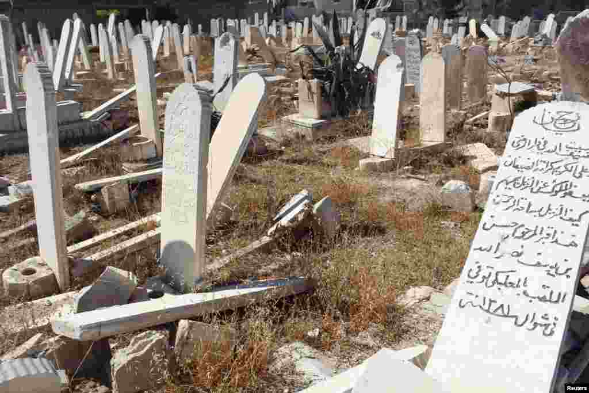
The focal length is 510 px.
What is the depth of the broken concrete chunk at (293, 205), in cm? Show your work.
Edge pixels: (273, 219), (311, 196)
Actual size ≈ 37.0 cm
Size in the image = √((311 − 273)² + (219 − 196)²) = 44 px
Distance from the camera = focal length × actual size / size in the image = 510 × 37.0 / 44 = 428.9 cm
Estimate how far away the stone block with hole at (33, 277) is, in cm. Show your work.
Edge pixels: (1, 279), (56, 279)
Actual size ≈ 35.4 cm
Size in the image = 56 − 1 = 55 px
Distance from the camera = focal length × actual size / size in the image = 510 × 35.4 / 55 = 328.3 cm
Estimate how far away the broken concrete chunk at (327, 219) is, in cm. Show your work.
Edge pixels: (319, 200), (337, 233)
Actual size ≈ 30.4 cm
Size in the image = √((337 − 319)² + (233 − 200)²) = 38 px
Distance from the camera = focal length × actual size / size in the image = 510 × 30.4 / 38 = 408.0 cm
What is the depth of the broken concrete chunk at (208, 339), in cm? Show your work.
Edge pixels: (174, 342), (235, 342)
Actual size ≈ 30.0 cm
Size in the image = 235 − 174 = 61 px
Distance from the camera = focal length × actual size / size in the image = 510 × 30.0 / 61 = 250.8 cm
